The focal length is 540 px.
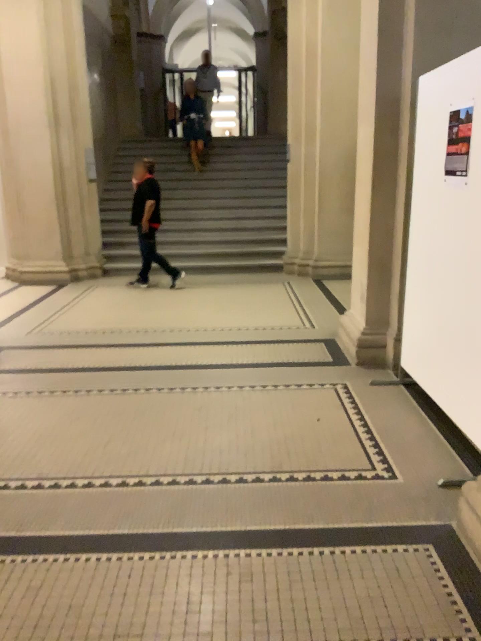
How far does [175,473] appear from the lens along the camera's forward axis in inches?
102

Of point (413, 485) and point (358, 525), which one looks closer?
point (358, 525)

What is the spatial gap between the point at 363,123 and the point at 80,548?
127 inches

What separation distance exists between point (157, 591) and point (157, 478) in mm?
718

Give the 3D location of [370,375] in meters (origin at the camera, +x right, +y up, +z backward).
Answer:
(0.93, -0.44, -3.80)

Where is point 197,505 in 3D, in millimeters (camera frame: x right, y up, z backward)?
(-182, -842, -2342)

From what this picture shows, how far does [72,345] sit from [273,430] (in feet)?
7.36

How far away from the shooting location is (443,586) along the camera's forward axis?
6.06ft

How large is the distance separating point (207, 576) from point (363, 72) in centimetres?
331

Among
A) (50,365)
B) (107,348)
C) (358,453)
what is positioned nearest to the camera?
(358,453)

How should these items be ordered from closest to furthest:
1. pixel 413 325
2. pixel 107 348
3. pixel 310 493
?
pixel 310 493, pixel 413 325, pixel 107 348

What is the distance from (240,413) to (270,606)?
5.08 feet

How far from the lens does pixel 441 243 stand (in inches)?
112

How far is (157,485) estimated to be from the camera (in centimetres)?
249

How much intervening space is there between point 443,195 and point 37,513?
2.48 metres

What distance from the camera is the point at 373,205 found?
3.88m

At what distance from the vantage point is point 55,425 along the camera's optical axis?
10.3 feet

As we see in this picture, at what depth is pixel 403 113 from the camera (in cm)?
351

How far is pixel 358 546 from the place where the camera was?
6.80ft

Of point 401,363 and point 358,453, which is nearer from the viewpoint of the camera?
point 358,453

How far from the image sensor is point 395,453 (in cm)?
273

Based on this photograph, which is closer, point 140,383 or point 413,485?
point 413,485

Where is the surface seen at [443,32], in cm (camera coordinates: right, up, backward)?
(129, 178, -339)
